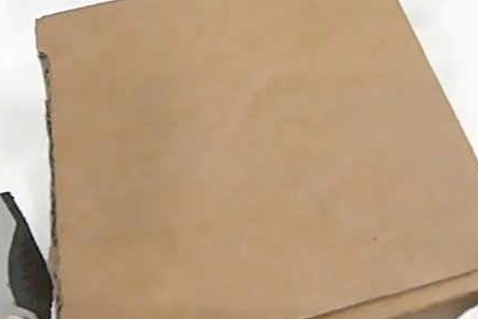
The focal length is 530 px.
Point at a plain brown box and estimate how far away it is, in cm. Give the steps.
Pixel: (271, 198)
Edges: (52, 235), (467, 142)
Span in the image = √((467 − 52)² + (235 − 142)²) = 425 px
Real span ≈ 7.9 cm
Depth = focal length × real span ÷ span in the image = 530 × 7.9 ÷ 425 = 9.9 cm
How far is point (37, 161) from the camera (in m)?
0.198
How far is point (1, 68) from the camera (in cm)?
21.8
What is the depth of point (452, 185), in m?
0.098
